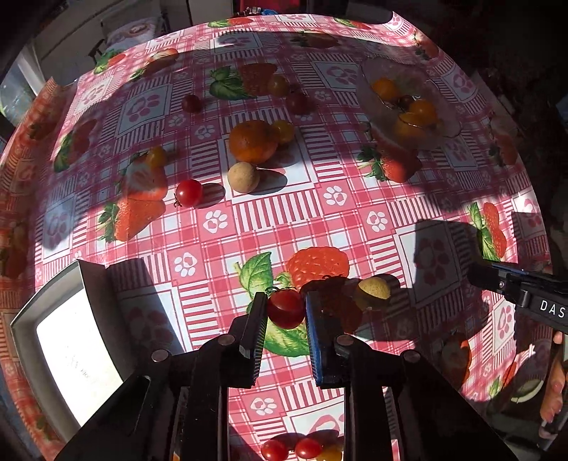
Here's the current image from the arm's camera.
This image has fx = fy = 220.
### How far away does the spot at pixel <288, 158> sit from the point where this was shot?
The depth of the spot at pixel <288, 158> is 17.8 centimetres.

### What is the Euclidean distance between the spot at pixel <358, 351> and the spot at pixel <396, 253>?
A string stretched from the spot at pixel <358, 351> to the spot at pixel <396, 253> would measure 12.2 centimetres.

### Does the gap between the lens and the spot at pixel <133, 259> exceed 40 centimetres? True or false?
False.

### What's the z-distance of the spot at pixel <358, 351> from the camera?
The spot at pixel <358, 351> has a depth from the camera of 6.8 centimetres.

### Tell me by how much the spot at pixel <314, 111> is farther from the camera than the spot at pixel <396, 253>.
The additional distance from the camera to the spot at pixel <314, 111>, beyond the spot at pixel <396, 253>, is 2.6 centimetres.

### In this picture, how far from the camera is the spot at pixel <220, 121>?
The estimated depth of the spot at pixel <220, 121> from the camera is 18.3 centimetres.

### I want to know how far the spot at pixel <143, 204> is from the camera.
Along the camera's viewing axis, the spot at pixel <143, 204> is 15.8 centimetres out.

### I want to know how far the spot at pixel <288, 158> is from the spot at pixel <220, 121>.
From the spot at pixel <288, 158> to the spot at pixel <220, 121> it is 8.0 centimetres.

